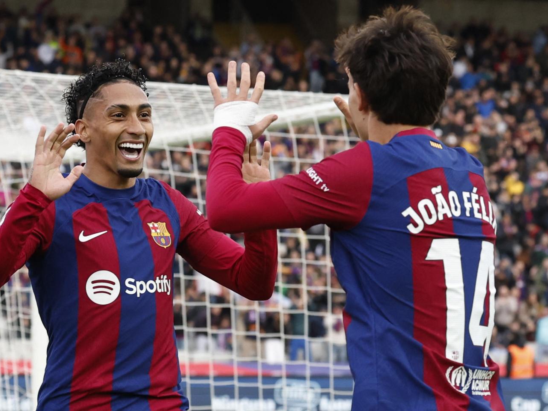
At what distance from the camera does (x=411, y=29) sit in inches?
111

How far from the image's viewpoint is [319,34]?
79.0ft

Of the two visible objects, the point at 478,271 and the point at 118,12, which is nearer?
the point at 478,271

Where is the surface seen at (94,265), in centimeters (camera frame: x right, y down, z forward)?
(-66, 22, 341)

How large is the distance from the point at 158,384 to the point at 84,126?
1.07 meters

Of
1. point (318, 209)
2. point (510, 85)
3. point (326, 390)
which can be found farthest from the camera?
point (510, 85)

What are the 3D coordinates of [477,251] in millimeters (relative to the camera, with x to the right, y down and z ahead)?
(614, 138, 2848)

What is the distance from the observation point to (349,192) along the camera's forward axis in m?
2.76

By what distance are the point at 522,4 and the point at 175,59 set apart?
1111 centimetres

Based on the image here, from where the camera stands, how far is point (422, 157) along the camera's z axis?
2836 millimetres

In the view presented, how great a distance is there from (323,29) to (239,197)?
21821mm

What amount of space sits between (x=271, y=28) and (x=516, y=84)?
6710mm

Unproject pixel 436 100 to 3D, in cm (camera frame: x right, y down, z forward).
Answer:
(49, -32, 286)

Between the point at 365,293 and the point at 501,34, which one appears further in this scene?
the point at 501,34

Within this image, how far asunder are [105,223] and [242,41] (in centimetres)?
1994

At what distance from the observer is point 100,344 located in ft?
11.0

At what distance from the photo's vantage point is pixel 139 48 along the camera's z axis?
1982 cm

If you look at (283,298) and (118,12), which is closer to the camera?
(283,298)

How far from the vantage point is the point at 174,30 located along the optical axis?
21320 millimetres

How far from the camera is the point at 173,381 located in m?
3.48

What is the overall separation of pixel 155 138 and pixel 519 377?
26.6ft

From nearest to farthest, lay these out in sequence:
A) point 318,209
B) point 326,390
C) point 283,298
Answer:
point 318,209 → point 326,390 → point 283,298

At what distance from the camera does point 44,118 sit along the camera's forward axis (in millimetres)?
7273
